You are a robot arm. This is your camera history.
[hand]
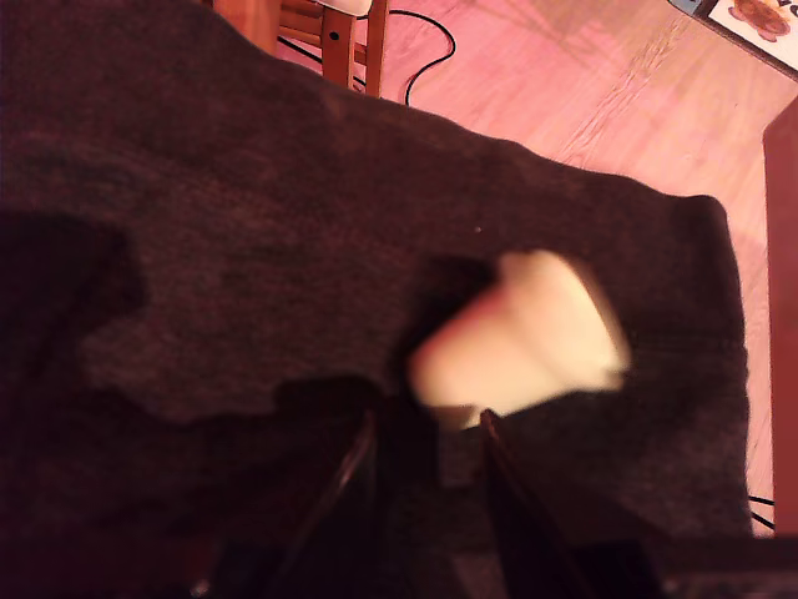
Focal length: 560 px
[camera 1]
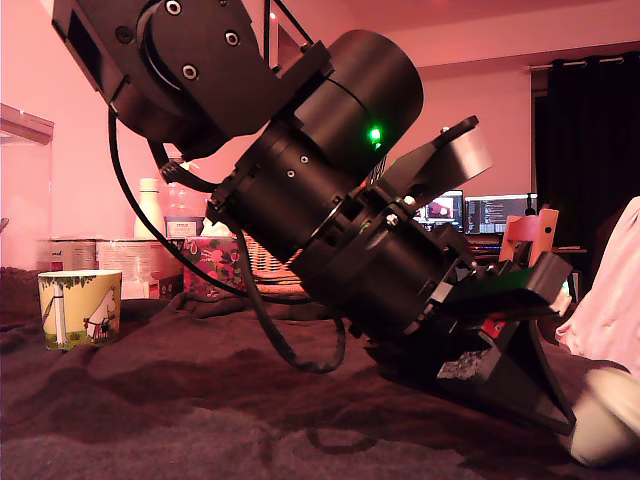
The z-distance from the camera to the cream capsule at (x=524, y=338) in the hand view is 15.2cm.
